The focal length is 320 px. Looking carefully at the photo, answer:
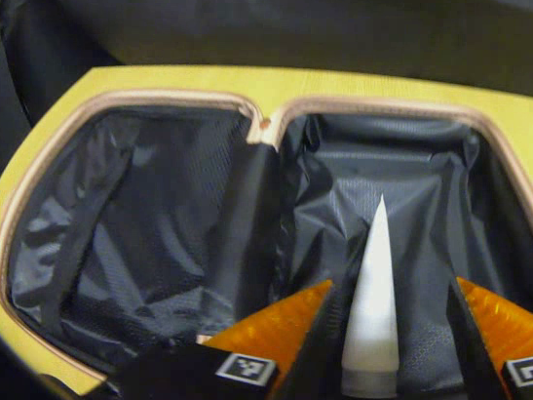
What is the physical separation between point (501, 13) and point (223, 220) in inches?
16.53

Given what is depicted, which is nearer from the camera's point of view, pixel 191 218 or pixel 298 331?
pixel 298 331

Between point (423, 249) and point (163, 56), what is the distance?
45.9cm

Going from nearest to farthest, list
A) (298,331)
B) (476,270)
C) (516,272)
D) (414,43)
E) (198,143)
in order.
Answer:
(298,331) < (516,272) < (476,270) < (198,143) < (414,43)

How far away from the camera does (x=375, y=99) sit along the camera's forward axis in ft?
0.866

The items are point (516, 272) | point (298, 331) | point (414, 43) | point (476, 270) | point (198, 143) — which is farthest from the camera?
point (414, 43)

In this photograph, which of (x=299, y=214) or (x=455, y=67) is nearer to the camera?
(x=299, y=214)

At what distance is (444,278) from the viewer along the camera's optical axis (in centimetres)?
21.1

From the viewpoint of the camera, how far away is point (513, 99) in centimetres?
34.3

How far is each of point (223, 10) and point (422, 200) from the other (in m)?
0.363

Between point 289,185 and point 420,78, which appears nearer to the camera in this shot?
point 289,185

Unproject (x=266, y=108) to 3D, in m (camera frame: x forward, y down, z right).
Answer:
(0.360, -0.121, -0.005)

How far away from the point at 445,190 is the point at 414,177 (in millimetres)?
34

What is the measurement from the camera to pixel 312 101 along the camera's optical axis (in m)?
0.267

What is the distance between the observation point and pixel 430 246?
23.0cm

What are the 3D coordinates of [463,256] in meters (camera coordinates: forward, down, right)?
(0.217, 0.061, 0.158)

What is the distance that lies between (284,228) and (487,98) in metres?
0.384

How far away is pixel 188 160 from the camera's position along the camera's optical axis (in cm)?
25.6

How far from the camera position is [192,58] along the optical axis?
1.364 feet

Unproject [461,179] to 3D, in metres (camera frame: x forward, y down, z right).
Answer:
(0.262, -0.019, 0.192)

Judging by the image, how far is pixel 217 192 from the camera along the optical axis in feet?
0.770

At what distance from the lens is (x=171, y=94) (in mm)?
281
